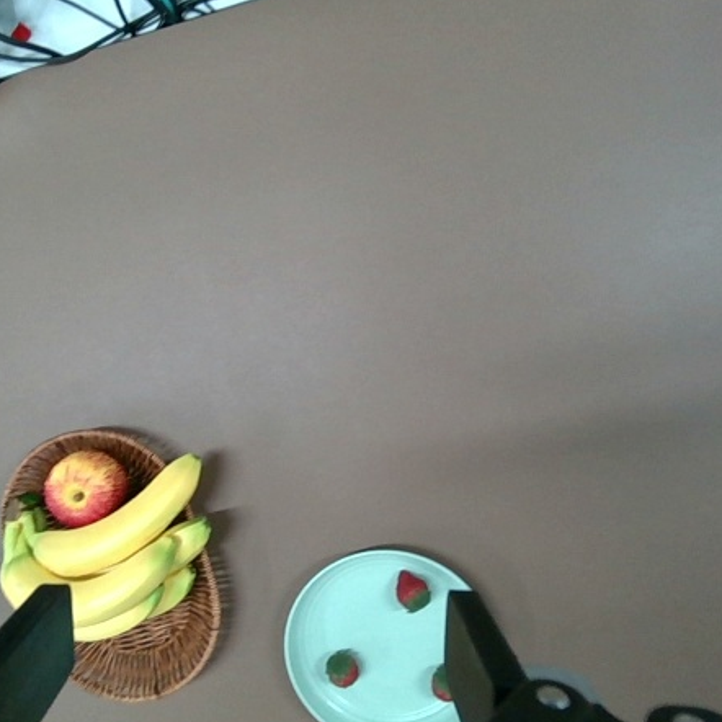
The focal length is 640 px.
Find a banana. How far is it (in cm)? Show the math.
Position in the image: (79, 551)
Opposite edges: (40, 560), (194, 489)
Apparent size = √((194 - 40)² + (560 - 489)²) = 170 px
Actual size ≈ 15.6 cm
Depth = focal length × actual size / apparent size = 640 × 15.6 / 170 = 58.7 cm
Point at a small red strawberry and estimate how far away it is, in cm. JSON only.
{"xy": [340, 667], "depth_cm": 61.1}
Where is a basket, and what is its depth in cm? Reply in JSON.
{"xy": [149, 662], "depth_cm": 64.7}
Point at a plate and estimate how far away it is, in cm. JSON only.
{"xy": [348, 608], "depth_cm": 62.2}
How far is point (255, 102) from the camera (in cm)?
60.6
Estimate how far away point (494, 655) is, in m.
0.119
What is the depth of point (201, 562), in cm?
61.2
